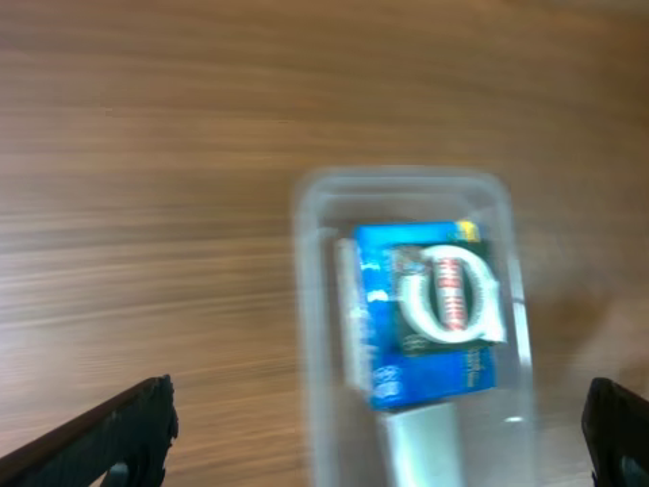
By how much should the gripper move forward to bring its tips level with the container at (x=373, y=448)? 15.8 cm forward.
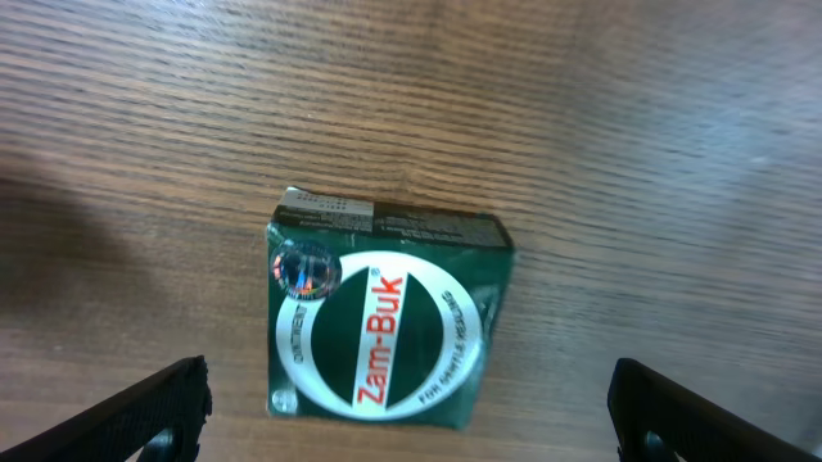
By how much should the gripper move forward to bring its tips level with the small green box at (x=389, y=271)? 1.9 cm forward.
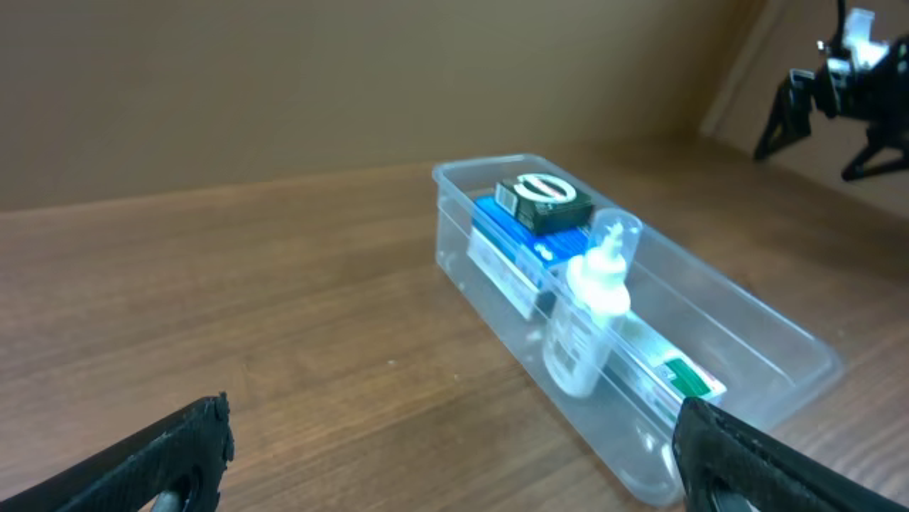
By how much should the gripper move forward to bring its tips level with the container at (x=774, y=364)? 18.0 cm forward.
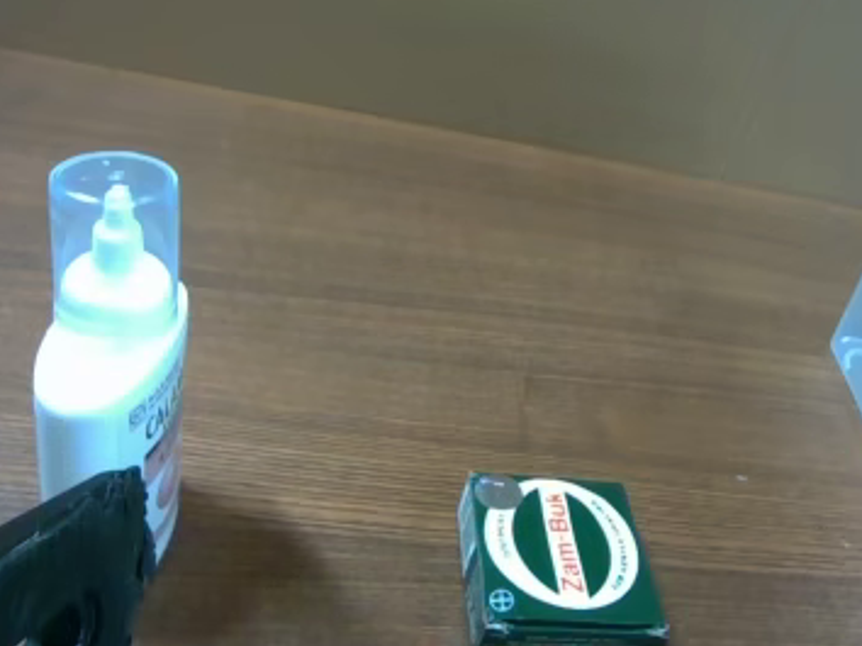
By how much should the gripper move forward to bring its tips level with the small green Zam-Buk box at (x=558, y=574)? 11.2 cm forward.
